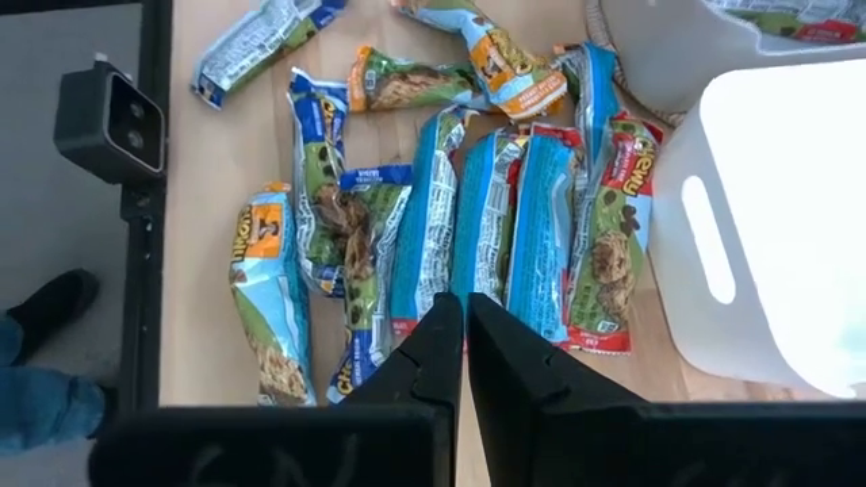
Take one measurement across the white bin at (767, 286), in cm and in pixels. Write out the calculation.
Physical size ≈ 13.4 cm
Edge pixels: (757, 69), (757, 380)
Size in the image = 380 - 69 = 311 px
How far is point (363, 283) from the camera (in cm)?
21.1
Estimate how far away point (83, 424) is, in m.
0.875
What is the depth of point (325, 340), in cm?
23.4
